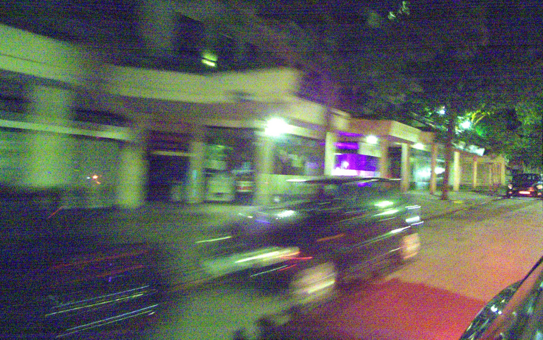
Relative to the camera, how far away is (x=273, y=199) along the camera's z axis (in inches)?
180

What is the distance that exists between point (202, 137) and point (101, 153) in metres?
3.50

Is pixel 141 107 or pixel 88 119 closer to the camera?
pixel 88 119

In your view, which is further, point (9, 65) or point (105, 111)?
point (105, 111)

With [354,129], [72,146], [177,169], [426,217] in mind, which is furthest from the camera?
[177,169]

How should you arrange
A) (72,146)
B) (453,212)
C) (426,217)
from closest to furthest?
(72,146), (426,217), (453,212)

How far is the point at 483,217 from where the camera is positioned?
9062 mm

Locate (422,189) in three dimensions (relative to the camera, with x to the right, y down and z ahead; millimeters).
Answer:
(9662, 1392, 17603)

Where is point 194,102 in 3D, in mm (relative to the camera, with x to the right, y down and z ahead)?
(-1780, -1505, 6824)

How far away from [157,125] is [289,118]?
486 centimetres

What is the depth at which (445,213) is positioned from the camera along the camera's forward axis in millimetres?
9939

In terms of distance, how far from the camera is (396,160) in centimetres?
1825

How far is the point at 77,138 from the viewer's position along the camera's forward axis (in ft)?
21.8

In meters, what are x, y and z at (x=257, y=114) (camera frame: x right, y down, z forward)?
(-0.30, -1.40, 7.81)

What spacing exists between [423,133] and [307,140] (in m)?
8.01

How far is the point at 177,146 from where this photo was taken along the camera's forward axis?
11176 millimetres

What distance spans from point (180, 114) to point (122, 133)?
5.84 ft

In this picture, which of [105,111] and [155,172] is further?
[155,172]

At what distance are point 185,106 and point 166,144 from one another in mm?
4228

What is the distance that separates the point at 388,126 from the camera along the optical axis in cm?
1181

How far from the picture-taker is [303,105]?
8.21 meters

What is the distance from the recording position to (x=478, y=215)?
946 centimetres

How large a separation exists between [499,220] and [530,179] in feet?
36.4
